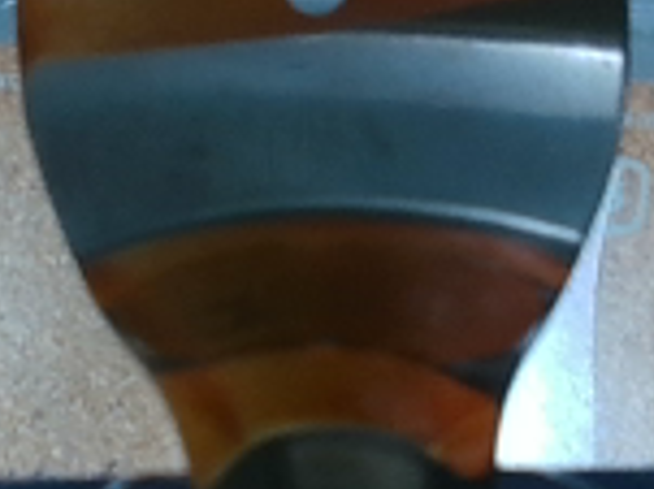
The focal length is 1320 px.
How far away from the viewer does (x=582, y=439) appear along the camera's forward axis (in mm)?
256

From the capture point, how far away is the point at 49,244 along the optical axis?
0.831 ft

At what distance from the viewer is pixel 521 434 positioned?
0.26 m

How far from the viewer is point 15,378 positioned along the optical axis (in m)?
0.25

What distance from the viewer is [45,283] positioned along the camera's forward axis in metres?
0.25

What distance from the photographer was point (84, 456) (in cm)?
25.5

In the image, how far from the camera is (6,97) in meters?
0.25

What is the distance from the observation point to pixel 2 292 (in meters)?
0.25
